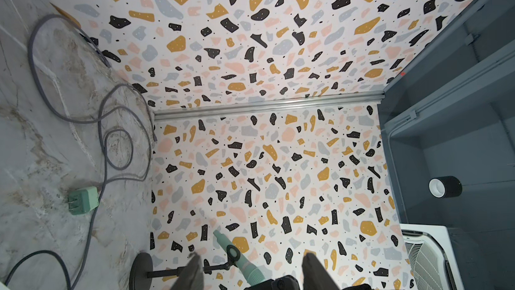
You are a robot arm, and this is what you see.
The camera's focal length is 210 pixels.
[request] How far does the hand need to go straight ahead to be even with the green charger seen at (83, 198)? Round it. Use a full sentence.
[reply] To be level with the green charger seen at (83, 198), the gripper must still advance 0.25 meters.
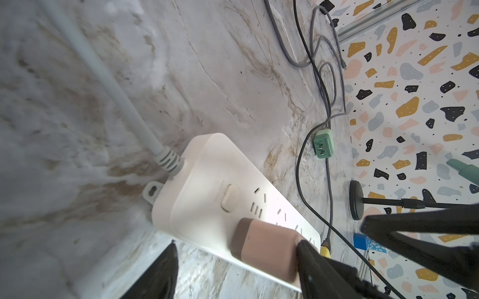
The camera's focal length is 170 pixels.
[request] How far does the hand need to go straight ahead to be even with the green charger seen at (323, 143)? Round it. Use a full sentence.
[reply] To be level with the green charger seen at (323, 143), the gripper must still advance 0.22 meters.
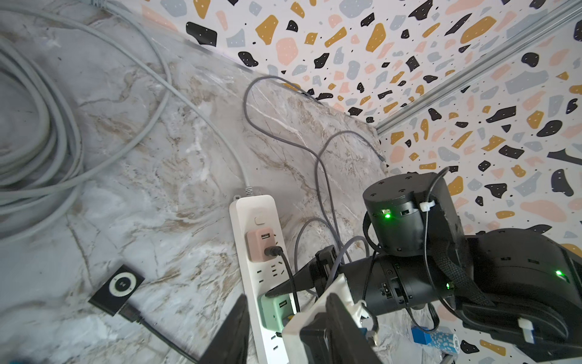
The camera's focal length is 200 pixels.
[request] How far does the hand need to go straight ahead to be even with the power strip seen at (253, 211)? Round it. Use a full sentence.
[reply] To be level with the power strip seen at (253, 211), the gripper must still advance 0.21 meters.
